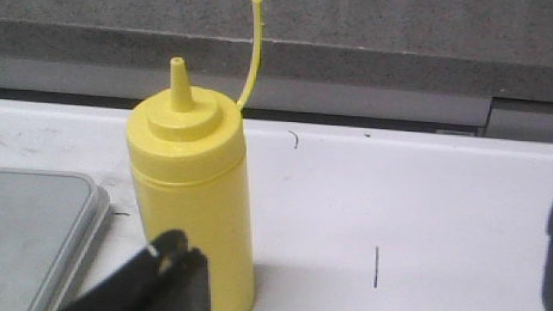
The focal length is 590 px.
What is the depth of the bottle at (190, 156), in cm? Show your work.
Physical size ≈ 6.0 cm
Opposite edges: (129, 153), (245, 159)
Apparent size = sqrt((245 - 129)^2 + (159 - 153)^2) = 116 px
Distance = focal length * physical size / apparent size = 590 * 6.0 / 116 = 30.5 cm
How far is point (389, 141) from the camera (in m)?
0.57
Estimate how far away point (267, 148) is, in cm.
54.9
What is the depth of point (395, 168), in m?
0.54
